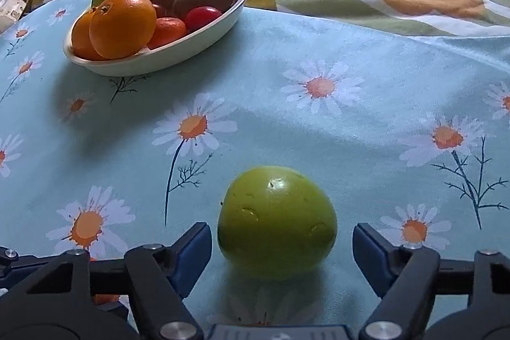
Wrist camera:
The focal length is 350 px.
The green apple @ (276, 223) from the red tomato @ (198, 18), distance? A rough figure will do.

about 0.22 m

Give your best guess for how wide the green apple @ (276, 223) is. A rough figure will do.

about 0.05 m

What distance separates the red tomato @ (198, 18) from the camera? A rough figure will do.

about 0.28 m

Estimate depth: the green apple @ (276, 223). A rough figure will do.

about 0.13 m

